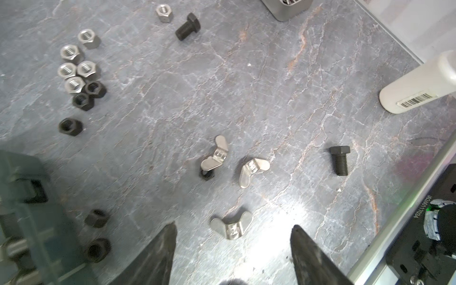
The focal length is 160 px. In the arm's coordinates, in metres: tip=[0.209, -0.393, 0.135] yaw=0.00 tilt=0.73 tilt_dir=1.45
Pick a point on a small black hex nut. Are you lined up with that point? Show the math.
Small black hex nut: pixel (205, 174)
Going straight down, the gripper lands at: (221, 206)
Error right in the picture ≈ -0.022 m
Error up in the picture ≈ 0.040 m
Picture right, in the arm's axes = (cos(yaw), sin(yaw)) = (cos(0.00), sin(0.00)) = (1.000, 0.000)
Picture up, in the arm's axes = (-sin(yaw), cos(yaw)) = (0.000, 1.000)
Move = error right × picture right + error up × picture up = -0.022 × (1.000, 0.000) + 0.040 × (0.000, 1.000) = (-0.022, 0.040) m
New position = tip + move = (0.209, -0.393) + (-0.022, 0.040) = (0.187, -0.353) m
Length of the move = √((-0.022)² + 0.040²) = 0.046 m
Lined up (within 0.02 m)? 0.046 ≥ 0.02, so no
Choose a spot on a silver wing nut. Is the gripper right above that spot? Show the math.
Silver wing nut: pixel (215, 155)
Going straight down, the gripper lands at: (221, 206)
Error right in the picture ≈ -0.010 m
Error up in the picture ≈ 0.063 m
Picture right, in the arm's axes = (cos(yaw), sin(yaw)) = (cos(0.00), sin(0.00)) = (1.000, 0.000)
Picture up, in the arm's axes = (-sin(yaw), cos(yaw)) = (0.000, 1.000)
Move = error right × picture right + error up × picture up = -0.010 × (1.000, 0.000) + 0.063 × (0.000, 1.000) = (-0.010, 0.063) m
New position = tip + move = (0.209, -0.393) + (-0.010, 0.063) = (0.199, -0.330) m
Length of the move = √((-0.010)² + 0.063²) = 0.064 m
Lined up (within 0.02 m)? 0.064 ≥ 0.02, so no
